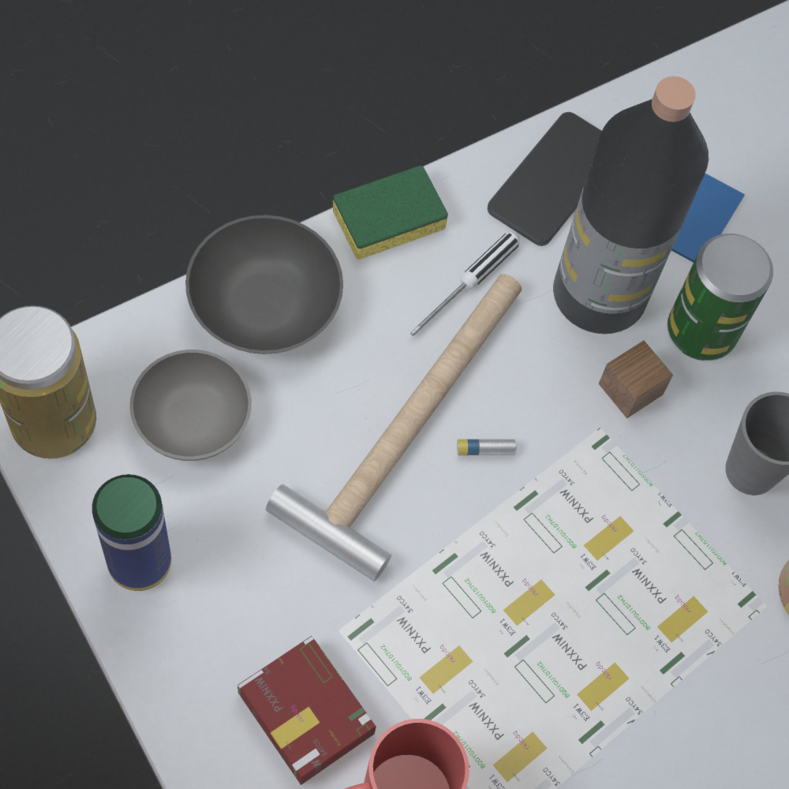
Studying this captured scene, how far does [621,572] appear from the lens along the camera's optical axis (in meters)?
1.386

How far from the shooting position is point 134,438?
1.408 m

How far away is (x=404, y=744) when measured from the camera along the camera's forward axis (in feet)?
4.163

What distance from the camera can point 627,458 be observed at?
4.693 feet

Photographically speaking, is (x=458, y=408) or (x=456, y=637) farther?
(x=458, y=408)

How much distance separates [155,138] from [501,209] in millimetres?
905

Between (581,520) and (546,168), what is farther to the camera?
(546,168)

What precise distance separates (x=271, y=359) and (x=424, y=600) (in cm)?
25.7

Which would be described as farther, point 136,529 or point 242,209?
point 242,209

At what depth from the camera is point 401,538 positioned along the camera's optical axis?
138.6 cm

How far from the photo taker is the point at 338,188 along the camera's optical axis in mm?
2277

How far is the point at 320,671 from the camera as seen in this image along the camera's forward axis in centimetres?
130.5

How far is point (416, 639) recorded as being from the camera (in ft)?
4.427

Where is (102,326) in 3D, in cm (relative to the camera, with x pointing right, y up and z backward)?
(-26.0, 6.1, -145.1)

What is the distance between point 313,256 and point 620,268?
28.1cm

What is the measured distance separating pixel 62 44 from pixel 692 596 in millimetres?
1385

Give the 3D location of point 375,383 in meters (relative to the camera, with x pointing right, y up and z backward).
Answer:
(-0.016, 0.009, -1.445)

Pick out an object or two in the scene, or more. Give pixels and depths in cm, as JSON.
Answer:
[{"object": "sponge", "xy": [390, 212], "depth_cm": 148.9}, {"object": "battery", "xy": [486, 446], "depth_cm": 141.1}]
